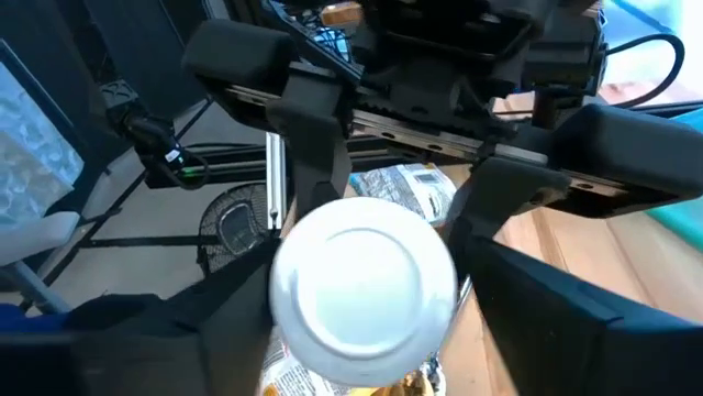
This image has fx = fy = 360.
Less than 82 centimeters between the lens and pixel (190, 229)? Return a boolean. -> False
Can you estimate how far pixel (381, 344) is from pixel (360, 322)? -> Approx. 0.7 centimeters.
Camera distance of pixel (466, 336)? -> Approx. 31.2 centimeters.
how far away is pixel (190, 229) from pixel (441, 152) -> Approx. 205.2 centimeters.
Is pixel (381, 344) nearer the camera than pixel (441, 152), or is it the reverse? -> Pixel (381, 344).
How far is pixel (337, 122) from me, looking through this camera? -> Approx. 13.3 centimeters.
